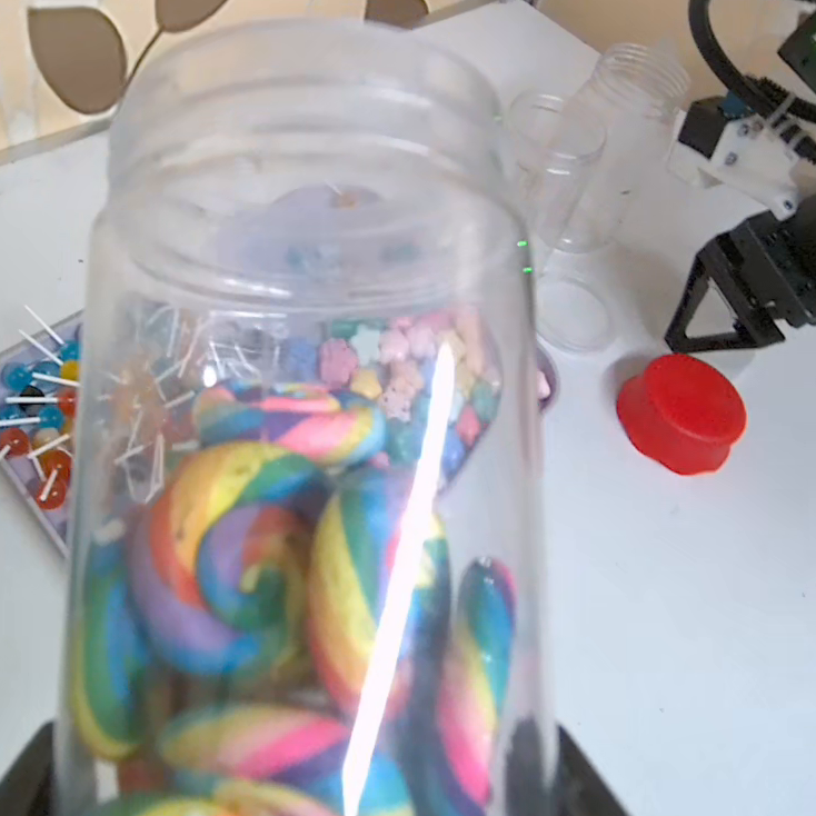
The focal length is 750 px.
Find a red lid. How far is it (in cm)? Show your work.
Pixel: (679, 406)
Edges: (651, 459), (710, 366)
Span in pixels = sqrt((710 - 651)^2 + (459 - 366)^2) = 110 px
Physical span: about 7.0 cm
Depth = focal length * physical span / span in pixels = 750 * 7.0 / 110 = 47.7 cm
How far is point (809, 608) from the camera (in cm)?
41.6
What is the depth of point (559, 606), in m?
0.39
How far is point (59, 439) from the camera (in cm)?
39.1
